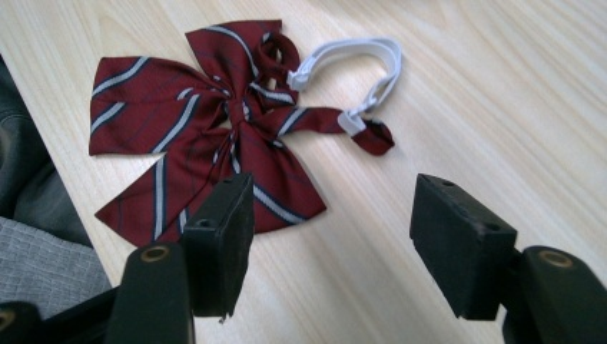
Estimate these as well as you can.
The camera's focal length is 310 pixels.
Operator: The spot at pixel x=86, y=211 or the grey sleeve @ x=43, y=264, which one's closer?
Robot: The spot at pixel x=86, y=211.
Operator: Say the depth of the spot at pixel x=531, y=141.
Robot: 6.4 in.
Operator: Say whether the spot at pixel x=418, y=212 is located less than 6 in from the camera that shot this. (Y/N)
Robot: Y.
